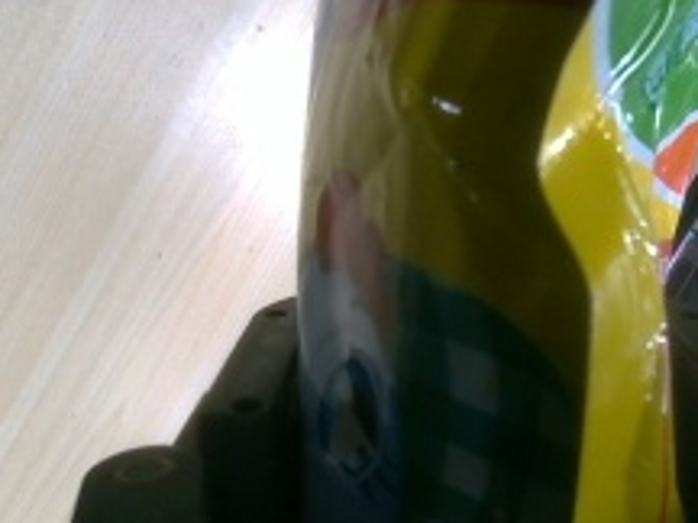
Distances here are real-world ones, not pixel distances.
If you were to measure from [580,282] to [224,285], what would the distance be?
0.257 metres

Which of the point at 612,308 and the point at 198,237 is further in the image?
the point at 198,237

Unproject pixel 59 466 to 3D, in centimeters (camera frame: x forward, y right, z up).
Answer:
(27.7, -11.1, -8.0)

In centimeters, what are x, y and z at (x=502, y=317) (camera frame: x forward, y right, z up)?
(6.4, 1.4, -0.5)

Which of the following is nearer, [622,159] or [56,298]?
[622,159]

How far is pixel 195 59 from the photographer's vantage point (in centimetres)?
23.7

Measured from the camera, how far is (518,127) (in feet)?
0.201

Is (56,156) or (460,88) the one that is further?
(56,156)

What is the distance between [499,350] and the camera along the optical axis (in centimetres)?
6.4

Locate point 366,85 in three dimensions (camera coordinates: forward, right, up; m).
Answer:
(0.070, 0.002, 0.017)

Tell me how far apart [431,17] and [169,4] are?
17.6cm

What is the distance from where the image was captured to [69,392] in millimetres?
266

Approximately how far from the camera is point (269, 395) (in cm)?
7.8

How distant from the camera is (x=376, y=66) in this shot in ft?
0.225

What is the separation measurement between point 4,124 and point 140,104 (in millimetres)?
42

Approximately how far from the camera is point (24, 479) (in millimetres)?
266

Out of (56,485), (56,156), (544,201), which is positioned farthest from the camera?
(56,485)

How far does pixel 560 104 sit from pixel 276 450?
45 millimetres

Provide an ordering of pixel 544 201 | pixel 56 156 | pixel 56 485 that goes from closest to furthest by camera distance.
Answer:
pixel 544 201 → pixel 56 156 → pixel 56 485

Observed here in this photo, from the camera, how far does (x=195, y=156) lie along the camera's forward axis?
259mm

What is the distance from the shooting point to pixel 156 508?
0.064 metres
